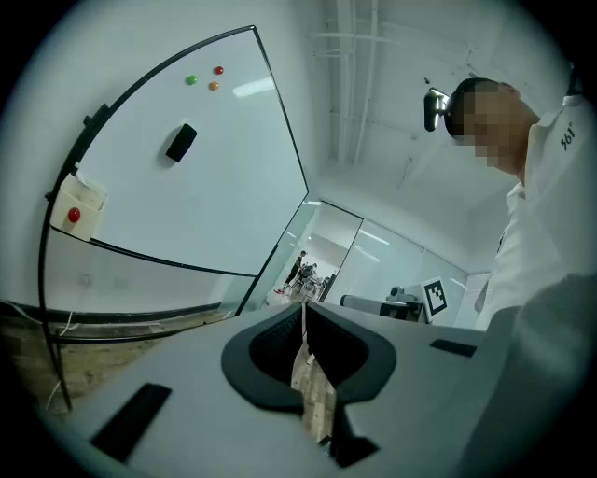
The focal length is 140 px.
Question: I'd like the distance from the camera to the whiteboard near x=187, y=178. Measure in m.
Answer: Roughly 0.38 m.

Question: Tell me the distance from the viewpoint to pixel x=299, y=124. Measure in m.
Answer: Roughly 1.38 m.

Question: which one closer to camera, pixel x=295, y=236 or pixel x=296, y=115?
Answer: Pixel x=296, y=115.

